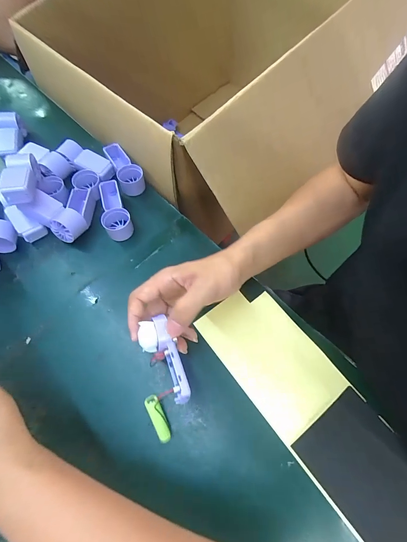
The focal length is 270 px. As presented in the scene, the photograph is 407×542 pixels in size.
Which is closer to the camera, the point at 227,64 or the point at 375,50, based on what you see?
the point at 375,50

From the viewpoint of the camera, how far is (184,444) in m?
0.300

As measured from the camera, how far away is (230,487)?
0.287 m

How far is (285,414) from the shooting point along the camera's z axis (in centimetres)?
31.8

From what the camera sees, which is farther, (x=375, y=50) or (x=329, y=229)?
(x=375, y=50)

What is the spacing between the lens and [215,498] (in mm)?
282

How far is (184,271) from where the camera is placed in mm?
293

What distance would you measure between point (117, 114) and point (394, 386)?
1.642 feet

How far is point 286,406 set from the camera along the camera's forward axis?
0.323 metres

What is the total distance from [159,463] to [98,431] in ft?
0.254

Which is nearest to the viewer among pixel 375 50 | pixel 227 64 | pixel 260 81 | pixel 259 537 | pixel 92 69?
pixel 259 537

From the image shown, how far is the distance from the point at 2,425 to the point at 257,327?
280 millimetres

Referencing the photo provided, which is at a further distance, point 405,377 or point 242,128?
point 242,128

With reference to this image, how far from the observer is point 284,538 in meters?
0.268

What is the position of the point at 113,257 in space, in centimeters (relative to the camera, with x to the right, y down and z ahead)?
(-13.1, -2.0, 39.2)

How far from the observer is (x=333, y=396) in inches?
12.53

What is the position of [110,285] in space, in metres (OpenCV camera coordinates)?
(-0.129, 0.020, 0.372)

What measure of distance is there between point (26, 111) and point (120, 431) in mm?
669

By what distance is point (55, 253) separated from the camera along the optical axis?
0.395 m

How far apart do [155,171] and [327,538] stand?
49.7 cm

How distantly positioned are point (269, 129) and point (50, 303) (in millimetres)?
409

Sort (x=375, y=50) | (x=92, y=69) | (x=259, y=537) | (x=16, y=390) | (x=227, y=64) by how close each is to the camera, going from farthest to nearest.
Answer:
(x=227, y=64)
(x=92, y=69)
(x=375, y=50)
(x=16, y=390)
(x=259, y=537)

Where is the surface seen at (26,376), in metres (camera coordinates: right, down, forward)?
(-0.210, 0.125, 0.318)
